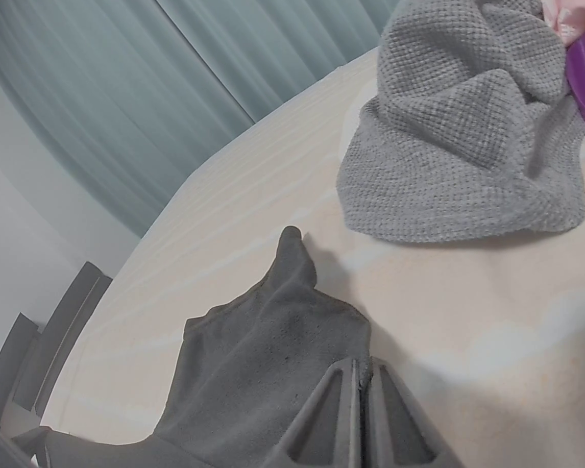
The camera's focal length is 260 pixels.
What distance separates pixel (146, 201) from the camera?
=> The depth is 2062 millimetres.
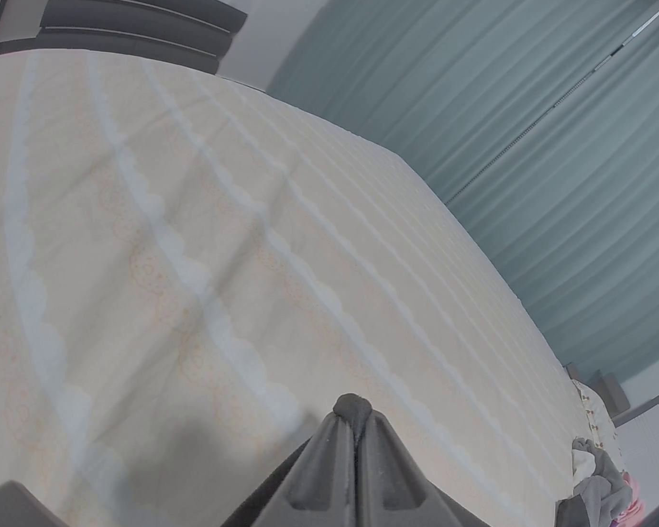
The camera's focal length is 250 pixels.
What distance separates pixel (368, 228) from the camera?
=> The depth is 307 millimetres.
